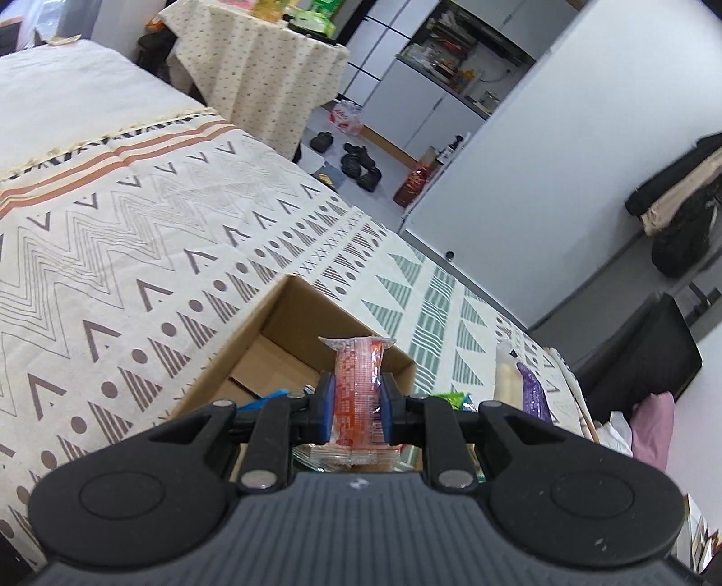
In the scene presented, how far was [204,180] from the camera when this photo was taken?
0.485 meters

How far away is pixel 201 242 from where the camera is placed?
0.393 m

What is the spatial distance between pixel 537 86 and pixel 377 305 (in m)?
1.309

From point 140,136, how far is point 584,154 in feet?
5.261

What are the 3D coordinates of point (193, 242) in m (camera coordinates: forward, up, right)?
(0.386, 0.072, -0.208)

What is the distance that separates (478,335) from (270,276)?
396 mm

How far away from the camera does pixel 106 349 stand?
243 millimetres

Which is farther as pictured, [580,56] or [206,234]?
[580,56]

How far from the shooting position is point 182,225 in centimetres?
39.4

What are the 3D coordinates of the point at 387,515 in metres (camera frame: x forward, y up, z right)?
(0.049, -0.038, 0.005)

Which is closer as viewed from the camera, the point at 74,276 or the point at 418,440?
the point at 418,440

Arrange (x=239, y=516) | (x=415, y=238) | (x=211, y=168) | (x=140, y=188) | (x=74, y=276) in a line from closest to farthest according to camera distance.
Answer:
1. (x=239, y=516)
2. (x=74, y=276)
3. (x=140, y=188)
4. (x=211, y=168)
5. (x=415, y=238)

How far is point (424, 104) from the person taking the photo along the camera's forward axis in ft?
7.359

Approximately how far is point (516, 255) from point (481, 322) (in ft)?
3.574

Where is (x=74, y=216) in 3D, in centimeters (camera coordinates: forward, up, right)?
(30.0, 10.4, -35.6)

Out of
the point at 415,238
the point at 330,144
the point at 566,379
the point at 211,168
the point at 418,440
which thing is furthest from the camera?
the point at 330,144

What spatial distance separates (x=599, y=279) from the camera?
136.4 centimetres

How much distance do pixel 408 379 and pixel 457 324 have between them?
31.9cm

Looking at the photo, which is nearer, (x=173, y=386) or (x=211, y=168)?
(x=173, y=386)

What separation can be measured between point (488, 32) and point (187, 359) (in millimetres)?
2890

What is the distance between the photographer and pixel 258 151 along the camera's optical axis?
2.057 ft

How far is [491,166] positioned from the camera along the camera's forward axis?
136.5 centimetres

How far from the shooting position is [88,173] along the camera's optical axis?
350 millimetres
